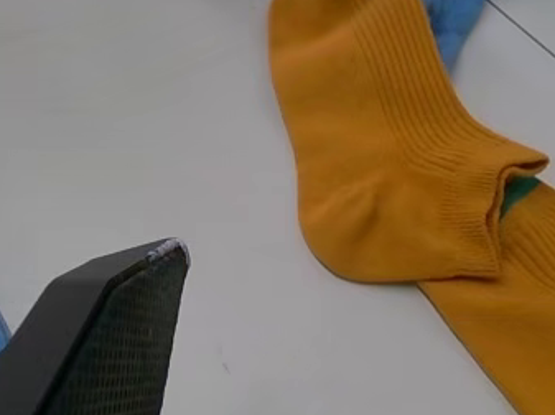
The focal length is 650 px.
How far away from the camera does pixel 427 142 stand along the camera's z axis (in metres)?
0.257

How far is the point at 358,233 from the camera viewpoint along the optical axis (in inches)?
9.27

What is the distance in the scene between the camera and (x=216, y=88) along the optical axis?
0.299m

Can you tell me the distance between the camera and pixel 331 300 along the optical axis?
0.225 metres

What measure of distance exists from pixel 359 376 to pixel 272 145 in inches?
4.28

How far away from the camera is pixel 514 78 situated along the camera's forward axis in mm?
303

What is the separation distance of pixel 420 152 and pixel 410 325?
0.237 feet

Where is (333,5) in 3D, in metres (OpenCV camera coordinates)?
(0.028, -0.099, 0.314)

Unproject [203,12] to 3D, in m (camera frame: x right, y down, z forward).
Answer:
(-0.037, -0.100, 0.336)

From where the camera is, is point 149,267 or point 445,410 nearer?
point 149,267

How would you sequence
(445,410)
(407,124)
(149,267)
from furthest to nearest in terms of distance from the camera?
(407,124)
(445,410)
(149,267)

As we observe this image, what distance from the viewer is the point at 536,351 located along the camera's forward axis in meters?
0.204

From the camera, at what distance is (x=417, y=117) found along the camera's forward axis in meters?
0.272

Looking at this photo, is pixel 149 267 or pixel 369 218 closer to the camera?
pixel 149 267

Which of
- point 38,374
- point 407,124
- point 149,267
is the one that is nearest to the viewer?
point 38,374

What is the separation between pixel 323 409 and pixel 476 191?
0.325 ft

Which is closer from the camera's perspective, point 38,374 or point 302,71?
point 38,374

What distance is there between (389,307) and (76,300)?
161 mm

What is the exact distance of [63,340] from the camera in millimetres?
70

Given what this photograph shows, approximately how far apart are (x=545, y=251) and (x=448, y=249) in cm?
3.6

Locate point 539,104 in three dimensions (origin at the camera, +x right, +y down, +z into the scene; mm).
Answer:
(123, -48, 290)

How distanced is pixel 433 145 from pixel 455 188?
0.023m

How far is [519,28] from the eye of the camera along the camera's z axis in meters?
0.329
